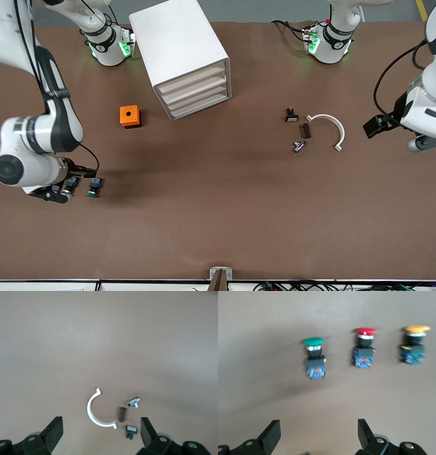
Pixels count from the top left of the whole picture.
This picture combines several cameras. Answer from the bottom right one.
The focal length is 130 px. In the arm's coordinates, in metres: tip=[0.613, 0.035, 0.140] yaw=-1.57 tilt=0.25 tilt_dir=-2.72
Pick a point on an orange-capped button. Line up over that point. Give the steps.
Orange-capped button: at (413, 344)
Where the gripper would land: (315, 379)
Gap right in the image: about 0.204 m
Gap up in the image: about 0.077 m
Image right, in the arm's axes = (cos(yaw), sin(yaw)) = (cos(-1.57), sin(-1.57)) = (0.001, -1.000)
Image up, in the arm's axes = (-sin(yaw), cos(yaw)) = (1.000, 0.001)
Move = gap right * image right + gap up * image up = 0.204 * (0.001, -1.000) + 0.077 * (1.000, 0.001) = (0.077, -0.204) m
Goal = tip + move = (0.613, 0.035) + (0.077, -0.204) = (0.690, -0.169) m
Length of the move = sqrt(0.077^2 + (-0.204)^2) = 0.218 m
Lined up already (within 0.02 m)? 0.218 >= 0.02, so no
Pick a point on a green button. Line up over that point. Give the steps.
Green button: at (314, 359)
Where the gripper would land: (315, 379)
Gap right in the image: about -0.001 m
Gap up in the image: about 0.053 m
Image right, in the arm's axes = (cos(yaw), sin(yaw)) = (cos(-1.57), sin(-1.57)) = (0.001, -1.000)
Image up, in the arm's axes = (-sin(yaw), cos(yaw)) = (1.000, 0.001)
Move = gap right * image right + gap up * image up = -0.001 * (0.001, -1.000) + 0.053 * (1.000, 0.001) = (0.053, 0.001) m
Goal = tip + move = (0.613, 0.035) + (0.053, 0.001) = (0.666, 0.036) m
Length of the move = sqrt(0.053^2 + 0.001^2) = 0.053 m
Lined up already (within 0.02 m)? 0.053 >= 0.02, so no
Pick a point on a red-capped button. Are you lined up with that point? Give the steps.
Red-capped button: at (364, 347)
Where the gripper would land: (315, 379)
Gap right in the image: about 0.098 m
Gap up in the image: about 0.072 m
Image right, in the arm's axes = (cos(yaw), sin(yaw)) = (cos(-1.57), sin(-1.57)) = (0.001, -1.000)
Image up, in the arm's axes = (-sin(yaw), cos(yaw)) = (1.000, 0.001)
Move = gap right * image right + gap up * image up = 0.098 * (0.001, -1.000) + 0.072 * (1.000, 0.001) = (0.072, -0.098) m
Goal = tip + move = (0.613, 0.035) + (0.072, -0.098) = (0.685, -0.063) m
Length of the move = sqrt(0.072^2 + (-0.098)^2) = 0.122 m
Lined up (within 0.02 m)? 0.122 >= 0.02, so no
